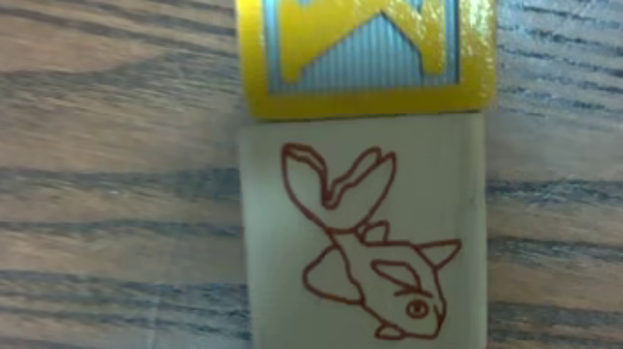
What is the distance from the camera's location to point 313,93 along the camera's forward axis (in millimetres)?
69

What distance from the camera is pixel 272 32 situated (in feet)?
0.226

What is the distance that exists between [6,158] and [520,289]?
97 mm

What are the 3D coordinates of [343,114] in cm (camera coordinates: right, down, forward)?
(0.4, -0.7, 6.9)

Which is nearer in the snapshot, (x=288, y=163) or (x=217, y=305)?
(x=288, y=163)

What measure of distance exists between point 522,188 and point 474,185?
3.4 centimetres

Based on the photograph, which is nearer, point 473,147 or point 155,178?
point 473,147

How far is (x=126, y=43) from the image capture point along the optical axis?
0.103 metres

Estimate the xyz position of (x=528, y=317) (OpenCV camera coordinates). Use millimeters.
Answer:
(38, 25, 99)

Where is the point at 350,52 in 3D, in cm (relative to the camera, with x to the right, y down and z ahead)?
(0.5, -1.4, 6.8)

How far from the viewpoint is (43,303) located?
0.364ft

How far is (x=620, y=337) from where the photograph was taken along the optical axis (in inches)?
3.82

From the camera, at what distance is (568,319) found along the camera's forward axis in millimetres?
98

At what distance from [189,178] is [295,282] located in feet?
0.133

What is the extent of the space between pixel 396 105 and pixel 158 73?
0.052 m

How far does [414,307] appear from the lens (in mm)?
70

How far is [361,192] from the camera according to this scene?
2.72 inches

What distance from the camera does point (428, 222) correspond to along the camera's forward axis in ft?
0.225
